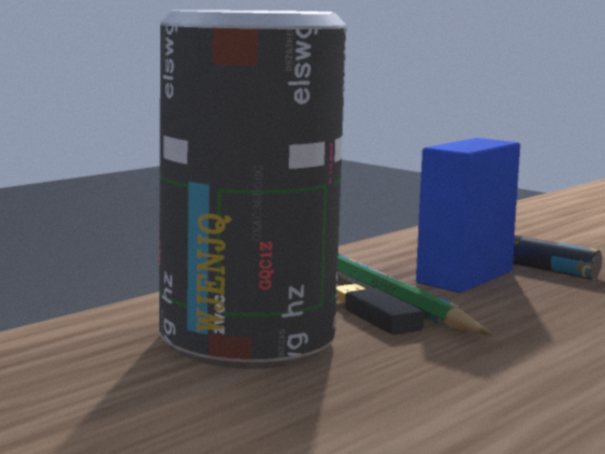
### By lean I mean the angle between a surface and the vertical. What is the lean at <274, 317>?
0°

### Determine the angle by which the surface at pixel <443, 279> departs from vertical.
0°

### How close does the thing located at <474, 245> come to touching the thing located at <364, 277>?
20 millimetres

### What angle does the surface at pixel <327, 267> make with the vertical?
0°

